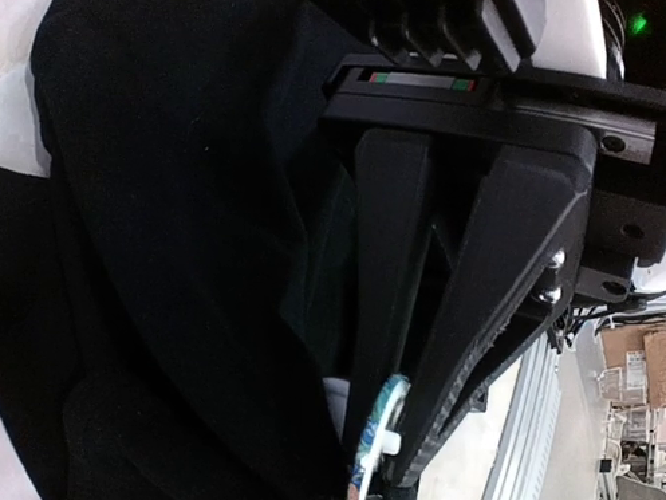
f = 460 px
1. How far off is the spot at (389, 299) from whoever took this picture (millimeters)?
100 millimeters.
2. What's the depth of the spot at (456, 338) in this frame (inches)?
3.7 inches.
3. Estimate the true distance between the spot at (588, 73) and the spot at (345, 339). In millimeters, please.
175 millimeters.
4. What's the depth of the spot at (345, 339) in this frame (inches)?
9.3 inches.
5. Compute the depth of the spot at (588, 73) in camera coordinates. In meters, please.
0.095 meters.
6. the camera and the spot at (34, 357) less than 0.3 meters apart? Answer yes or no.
Yes.
